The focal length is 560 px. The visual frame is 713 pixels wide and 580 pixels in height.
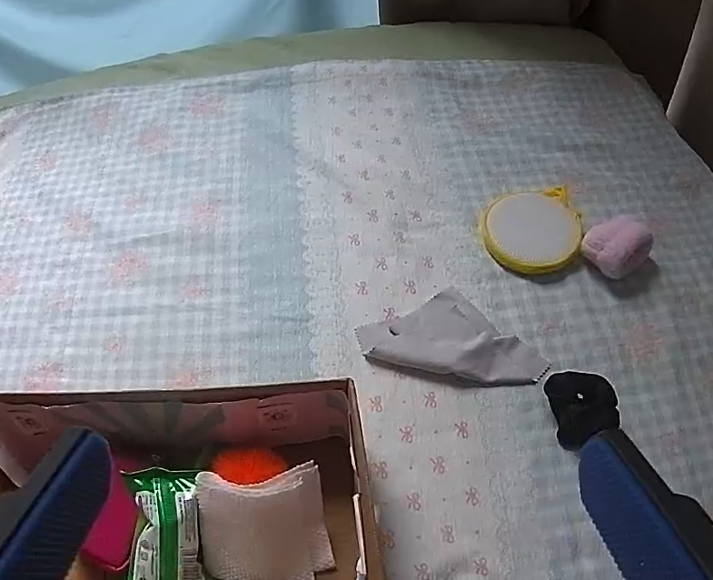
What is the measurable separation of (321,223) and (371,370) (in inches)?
7.29

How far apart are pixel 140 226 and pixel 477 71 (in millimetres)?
512

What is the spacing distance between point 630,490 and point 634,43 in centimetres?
100.3

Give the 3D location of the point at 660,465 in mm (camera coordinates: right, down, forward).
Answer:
(272, 157, 427)

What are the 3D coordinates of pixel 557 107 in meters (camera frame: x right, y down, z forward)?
(0.278, -0.249, 0.704)

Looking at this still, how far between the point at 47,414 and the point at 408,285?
361 mm

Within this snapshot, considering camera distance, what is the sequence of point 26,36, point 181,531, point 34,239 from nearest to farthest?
point 181,531 < point 34,239 < point 26,36

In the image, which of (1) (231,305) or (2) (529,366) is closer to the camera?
(2) (529,366)

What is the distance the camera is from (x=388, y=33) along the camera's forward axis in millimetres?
830

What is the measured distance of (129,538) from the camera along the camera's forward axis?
0.384 meters

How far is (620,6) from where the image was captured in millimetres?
800

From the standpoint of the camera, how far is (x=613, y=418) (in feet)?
1.413

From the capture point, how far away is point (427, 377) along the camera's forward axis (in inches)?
19.78

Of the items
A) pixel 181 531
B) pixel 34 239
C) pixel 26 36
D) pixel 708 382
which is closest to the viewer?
pixel 181 531

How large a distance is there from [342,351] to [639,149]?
0.476 m

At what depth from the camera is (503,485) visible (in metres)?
0.440

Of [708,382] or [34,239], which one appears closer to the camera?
[708,382]

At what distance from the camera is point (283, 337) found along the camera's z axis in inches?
21.01

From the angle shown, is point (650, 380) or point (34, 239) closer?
point (650, 380)

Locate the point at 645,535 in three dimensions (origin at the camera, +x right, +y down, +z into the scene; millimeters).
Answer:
(51, 44, 82)

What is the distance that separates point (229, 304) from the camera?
0.556 metres

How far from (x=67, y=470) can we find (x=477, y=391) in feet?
1.431

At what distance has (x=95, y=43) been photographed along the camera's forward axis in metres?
1.004
